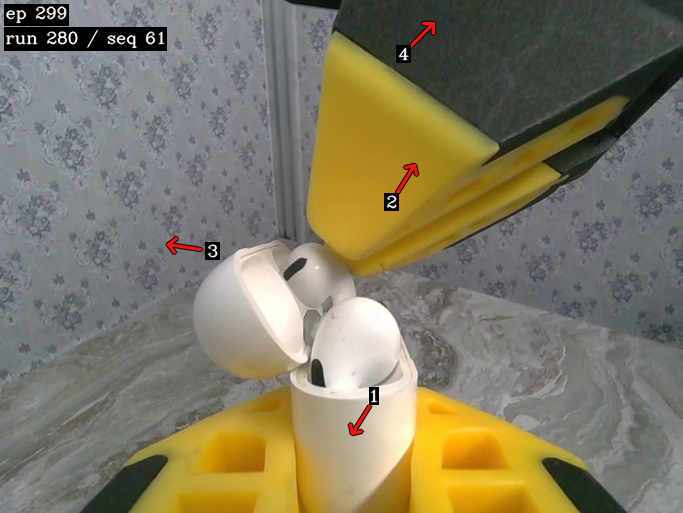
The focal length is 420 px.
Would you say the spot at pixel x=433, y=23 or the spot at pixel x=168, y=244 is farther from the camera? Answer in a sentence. Of the spot at pixel x=433, y=23 and the spot at pixel x=168, y=244, the one sitting further away is the spot at pixel x=168, y=244.
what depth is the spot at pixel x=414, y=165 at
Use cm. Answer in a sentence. Seen from the camera, the spot at pixel x=414, y=165 lies at a depth of 6.9 cm.
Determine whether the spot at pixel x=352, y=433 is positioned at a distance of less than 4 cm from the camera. No.
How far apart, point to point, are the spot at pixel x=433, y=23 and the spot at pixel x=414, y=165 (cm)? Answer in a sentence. The direct distance between the spot at pixel x=433, y=23 and the spot at pixel x=414, y=165 works out to 2.3 cm.
